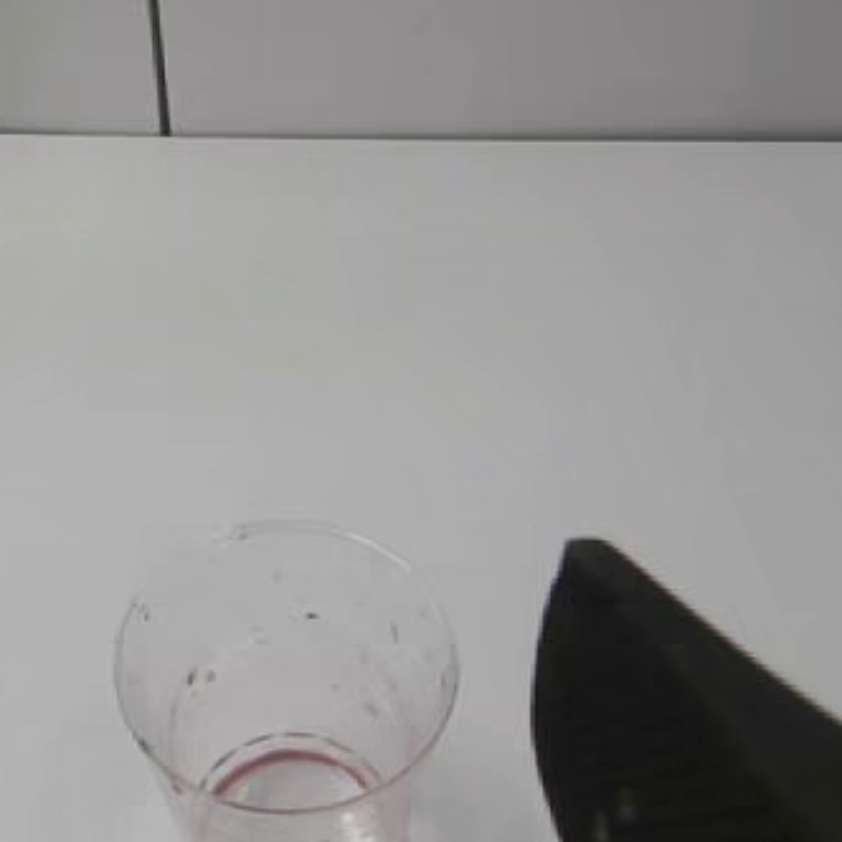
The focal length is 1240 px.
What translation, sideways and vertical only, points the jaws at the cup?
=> 1.5 centimeters right / 15.8 centimeters down.
